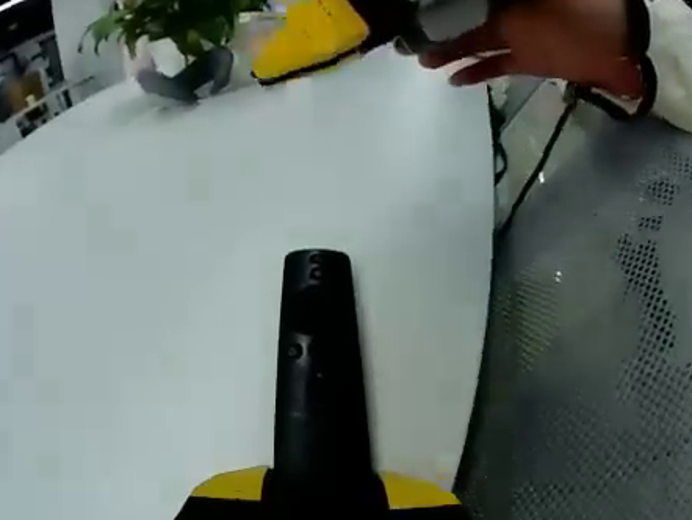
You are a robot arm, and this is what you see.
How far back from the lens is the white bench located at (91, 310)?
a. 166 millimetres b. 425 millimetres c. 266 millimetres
a. 166 millimetres
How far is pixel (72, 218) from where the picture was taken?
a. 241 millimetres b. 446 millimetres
a. 241 millimetres
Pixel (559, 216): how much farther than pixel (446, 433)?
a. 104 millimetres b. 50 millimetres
b. 50 millimetres
